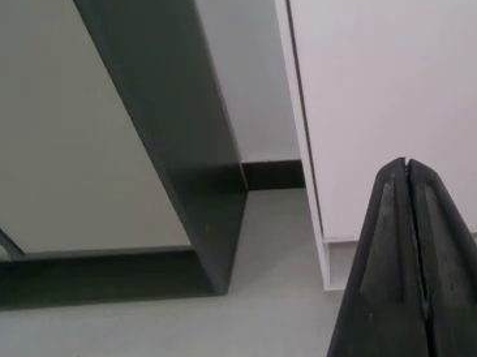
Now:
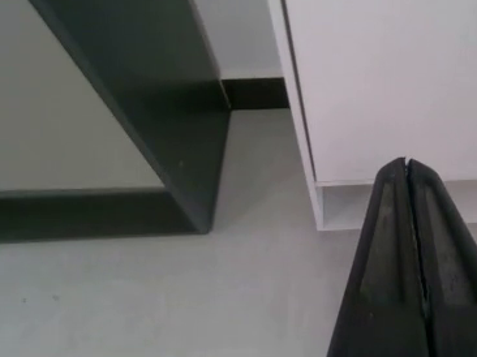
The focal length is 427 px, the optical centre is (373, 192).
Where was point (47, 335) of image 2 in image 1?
out of view
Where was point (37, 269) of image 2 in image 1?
[64, 330]
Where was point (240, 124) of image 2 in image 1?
[256, 202]
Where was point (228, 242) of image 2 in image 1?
[242, 304]
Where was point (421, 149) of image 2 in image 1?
hidden
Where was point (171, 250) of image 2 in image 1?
[189, 312]
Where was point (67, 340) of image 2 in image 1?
out of view
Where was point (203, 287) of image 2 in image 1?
[217, 344]
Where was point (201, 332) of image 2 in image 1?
out of view
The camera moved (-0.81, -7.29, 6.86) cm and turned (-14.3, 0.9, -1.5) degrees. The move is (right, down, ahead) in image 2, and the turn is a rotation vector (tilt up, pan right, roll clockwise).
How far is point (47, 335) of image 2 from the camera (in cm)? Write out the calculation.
In image 1: out of view, so can't triangulate
Depth by eye ≈ 54.7 cm
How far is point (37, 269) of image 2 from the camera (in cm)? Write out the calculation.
In image 1: (64, 330)
Lens distortion: too large to triangulate
Depth by eye ≈ 58.8 cm
